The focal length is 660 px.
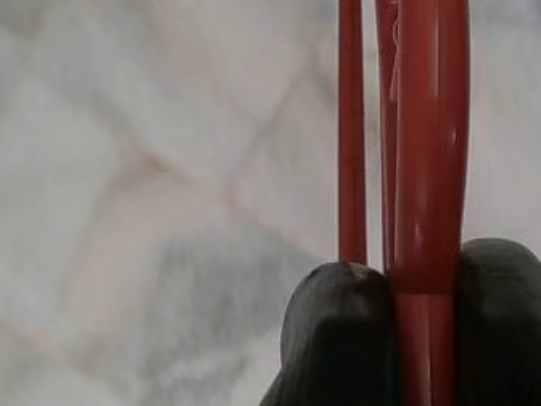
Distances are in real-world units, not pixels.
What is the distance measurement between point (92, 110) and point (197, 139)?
0.119 metres

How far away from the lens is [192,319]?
0.703 metres

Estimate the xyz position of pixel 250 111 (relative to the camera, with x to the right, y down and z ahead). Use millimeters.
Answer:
(-19, -91, 686)

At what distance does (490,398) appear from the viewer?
6.2 cm

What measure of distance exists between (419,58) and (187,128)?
64.0 centimetres

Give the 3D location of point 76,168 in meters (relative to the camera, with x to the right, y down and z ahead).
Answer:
(-0.203, -0.035, 0.737)

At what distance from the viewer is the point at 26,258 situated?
756 mm

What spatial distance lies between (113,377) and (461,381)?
0.706m

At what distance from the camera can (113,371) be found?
2.386ft

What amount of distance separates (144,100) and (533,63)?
0.395 metres

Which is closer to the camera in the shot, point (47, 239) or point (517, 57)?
point (517, 57)

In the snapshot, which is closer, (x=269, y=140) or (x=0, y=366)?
(x=269, y=140)

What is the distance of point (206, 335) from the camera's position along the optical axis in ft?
2.293

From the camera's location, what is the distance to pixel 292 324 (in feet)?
0.263

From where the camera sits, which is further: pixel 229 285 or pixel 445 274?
pixel 229 285

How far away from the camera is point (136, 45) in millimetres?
719

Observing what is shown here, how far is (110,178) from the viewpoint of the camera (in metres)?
0.726
